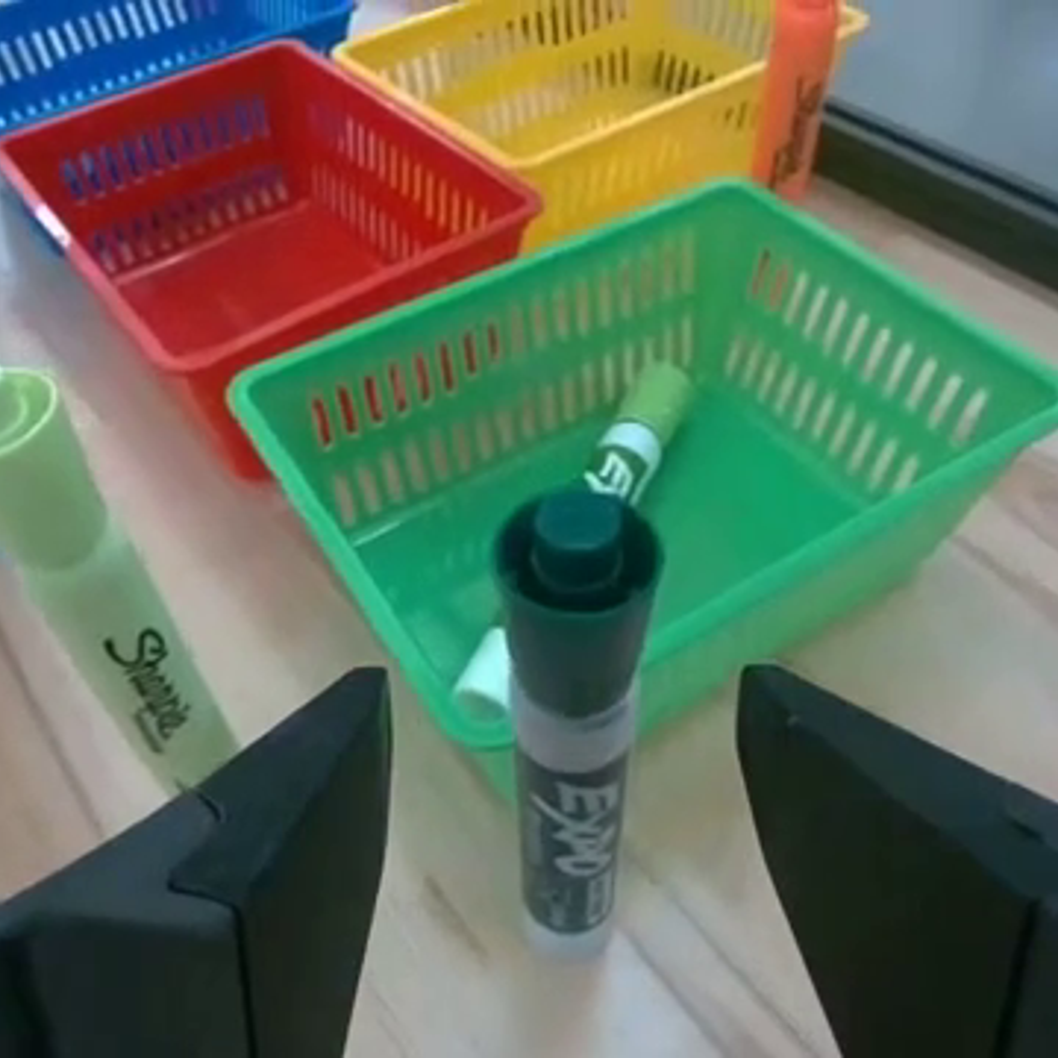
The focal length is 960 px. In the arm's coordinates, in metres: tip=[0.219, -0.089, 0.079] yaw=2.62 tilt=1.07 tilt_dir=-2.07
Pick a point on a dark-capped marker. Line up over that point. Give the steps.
Dark-capped marker: pixel (571, 721)
Going straight down, the gripper lands at: (565, 694)
Offset right in the image ≈ 0.001 m
Offset up in the image ≈ 0.000 m
Image right, in the arm's axes = (cos(yaw), sin(yaw)) = (cos(2.62), sin(2.62)) = (-0.867, 0.498)
Image up, in the arm's axes = (-sin(yaw), cos(yaw)) = (-0.498, -0.867)
Move = offset right × image right + offset up × image up = 0.001 × (-0.867, 0.498) + 0.000 × (-0.498, -0.867) = (-0.001, 0.000) m
New position = tip + move = (0.219, -0.089) + (-0.001, 0.000) = (0.218, -0.089) m
Length of the move = √((-0.001)² + 0.000²) = 0.001 m
Lined up before the move (within 0.02 m)? 0.001 < 0.02, so yes
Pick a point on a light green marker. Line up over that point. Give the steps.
Light green marker: pixel (74, 568)
Going straight down, the gripper lands at: (565, 694)
Offset right in the image ≈ -0.069 m
Offset up in the image ≈ 0.028 m
Image right, in the arm's axes = (cos(yaw), sin(yaw)) = (cos(2.62), sin(2.62)) = (-0.867, 0.498)
Image up, in the arm's axes = (-sin(yaw), cos(yaw)) = (-0.498, -0.867)
Move = offset right × image right + offset up × image up = -0.069 × (-0.867, 0.498) + 0.028 × (-0.498, -0.867) = (0.046, -0.059) m
New position = tip + move = (0.219, -0.089) + (0.046, -0.059) = (0.265, -0.148) m
Length of the move = √(0.046² + (-0.059)²) = 0.075 m
Lined up before the move (within 0.02 m)? 0.075 ≥ 0.02, so no
